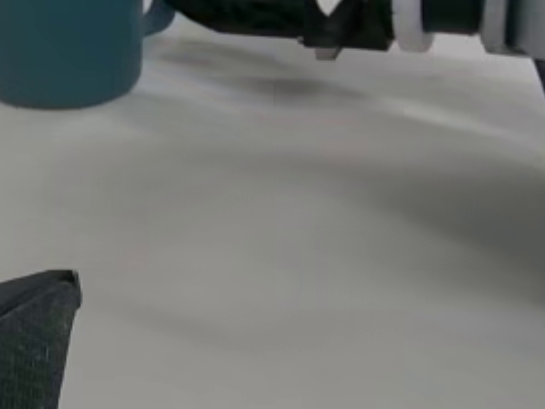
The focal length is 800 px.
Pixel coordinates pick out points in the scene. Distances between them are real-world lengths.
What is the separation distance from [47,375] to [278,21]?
30.5 centimetres

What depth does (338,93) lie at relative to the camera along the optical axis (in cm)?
39.5

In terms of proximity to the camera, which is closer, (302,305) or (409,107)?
(302,305)

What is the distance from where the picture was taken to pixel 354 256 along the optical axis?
0.282 meters

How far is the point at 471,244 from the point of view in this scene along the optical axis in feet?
0.972

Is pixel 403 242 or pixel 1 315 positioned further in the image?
pixel 403 242

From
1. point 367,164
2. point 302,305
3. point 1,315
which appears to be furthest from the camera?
point 367,164

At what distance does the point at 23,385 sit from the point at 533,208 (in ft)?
0.901

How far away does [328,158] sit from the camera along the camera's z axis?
0.340 m

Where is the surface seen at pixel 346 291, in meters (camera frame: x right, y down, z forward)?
(0.025, 0.029, 0.264)

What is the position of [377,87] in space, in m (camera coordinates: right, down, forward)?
(0.053, -0.059, 0.403)

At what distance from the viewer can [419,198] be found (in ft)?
1.052

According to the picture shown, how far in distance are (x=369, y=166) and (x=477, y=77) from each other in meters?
0.127

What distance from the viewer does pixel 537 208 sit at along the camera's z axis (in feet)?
1.059

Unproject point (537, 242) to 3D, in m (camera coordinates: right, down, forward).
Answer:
(0.101, 0.015, 0.302)

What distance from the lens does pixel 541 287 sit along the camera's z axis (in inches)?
10.95

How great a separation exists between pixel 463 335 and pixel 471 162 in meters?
0.118

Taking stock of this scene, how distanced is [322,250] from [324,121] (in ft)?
0.328

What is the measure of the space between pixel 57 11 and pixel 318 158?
0.404ft

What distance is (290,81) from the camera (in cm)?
40.1

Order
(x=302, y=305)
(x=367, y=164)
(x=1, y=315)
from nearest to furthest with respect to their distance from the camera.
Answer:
1. (x=1, y=315)
2. (x=302, y=305)
3. (x=367, y=164)

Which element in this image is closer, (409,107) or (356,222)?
(356,222)

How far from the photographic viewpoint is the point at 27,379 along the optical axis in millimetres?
84
